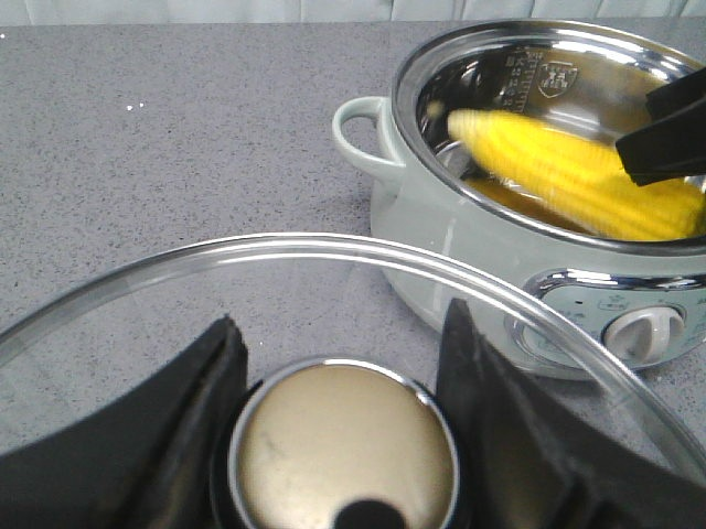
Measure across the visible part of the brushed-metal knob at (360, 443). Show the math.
True size ≈ 4.0 cm
Edges: (230, 443), (455, 443)
Apparent size = 455 − 230 = 225 px
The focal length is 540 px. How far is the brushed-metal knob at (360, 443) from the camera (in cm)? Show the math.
Distance from the camera = focal length × true size / apparent size = 540 × 4.0 / 225 = 9.6 cm
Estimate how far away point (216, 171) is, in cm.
48.2
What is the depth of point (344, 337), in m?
0.366
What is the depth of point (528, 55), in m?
0.412
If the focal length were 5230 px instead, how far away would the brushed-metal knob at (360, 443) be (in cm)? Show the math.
Distance from the camera = focal length × true size / apparent size = 5230 × 4.0 / 225 = 93.0 cm
